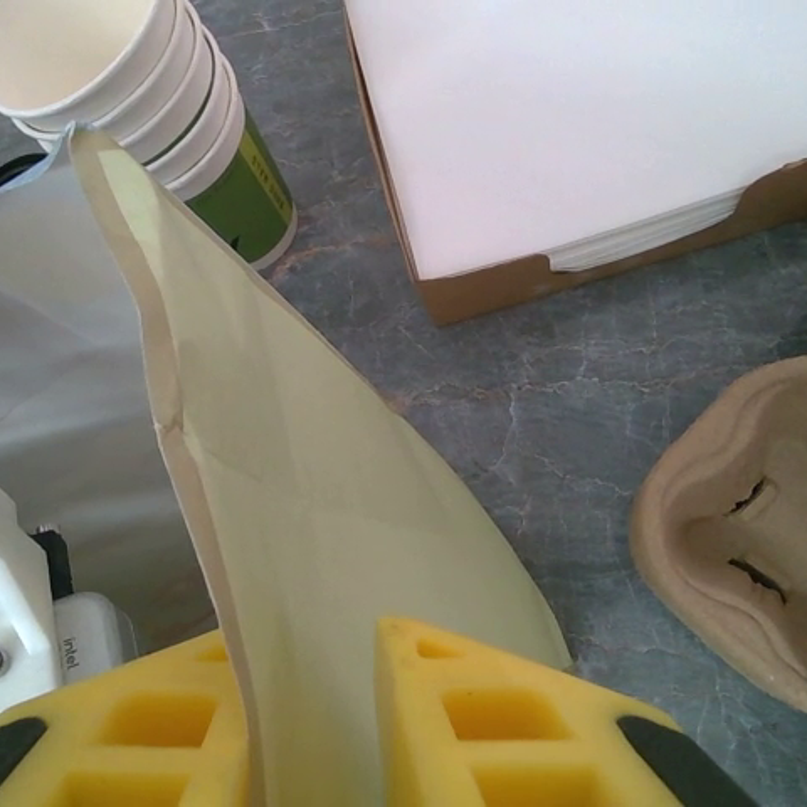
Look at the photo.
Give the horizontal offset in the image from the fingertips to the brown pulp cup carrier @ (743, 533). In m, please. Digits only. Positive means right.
0.162
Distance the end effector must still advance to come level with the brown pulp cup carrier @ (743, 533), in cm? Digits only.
13.6
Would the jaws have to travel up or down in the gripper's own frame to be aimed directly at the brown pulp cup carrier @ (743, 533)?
down
